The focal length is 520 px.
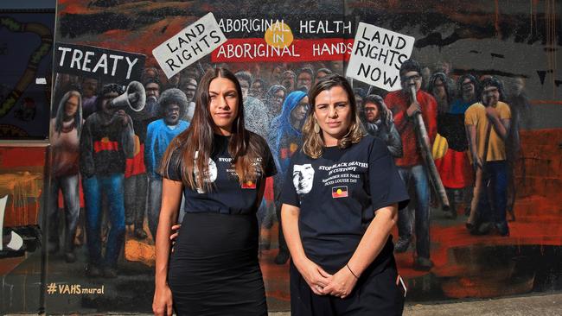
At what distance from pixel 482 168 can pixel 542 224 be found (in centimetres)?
85

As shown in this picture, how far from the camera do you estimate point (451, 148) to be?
197 inches

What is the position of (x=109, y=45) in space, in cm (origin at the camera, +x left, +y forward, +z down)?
(162, 490, -106)

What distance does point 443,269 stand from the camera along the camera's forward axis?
195 inches

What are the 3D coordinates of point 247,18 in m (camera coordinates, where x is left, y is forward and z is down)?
(0.31, 4.91, -1.32)

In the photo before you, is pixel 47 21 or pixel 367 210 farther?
pixel 47 21

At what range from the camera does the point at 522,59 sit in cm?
515

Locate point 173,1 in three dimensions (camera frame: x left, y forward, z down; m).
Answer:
(1.02, 4.93, -1.49)

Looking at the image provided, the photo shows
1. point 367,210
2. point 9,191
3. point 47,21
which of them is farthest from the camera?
point 47,21

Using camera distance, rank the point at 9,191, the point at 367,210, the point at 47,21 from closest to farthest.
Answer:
the point at 367,210
the point at 9,191
the point at 47,21

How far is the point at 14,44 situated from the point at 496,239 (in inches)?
259

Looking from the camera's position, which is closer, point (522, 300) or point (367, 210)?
point (367, 210)

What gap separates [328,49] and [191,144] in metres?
2.61

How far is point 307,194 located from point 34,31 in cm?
598

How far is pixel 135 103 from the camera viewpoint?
4883 mm

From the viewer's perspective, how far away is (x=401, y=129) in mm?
4934

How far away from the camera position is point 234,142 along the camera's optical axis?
2693mm

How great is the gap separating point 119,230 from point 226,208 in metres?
2.62

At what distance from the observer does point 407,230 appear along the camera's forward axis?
16.2ft

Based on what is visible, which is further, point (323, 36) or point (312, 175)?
point (323, 36)

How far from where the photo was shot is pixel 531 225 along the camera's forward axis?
16.8 feet

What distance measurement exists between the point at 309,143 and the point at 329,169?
21cm

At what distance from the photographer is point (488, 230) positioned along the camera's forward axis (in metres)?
5.02
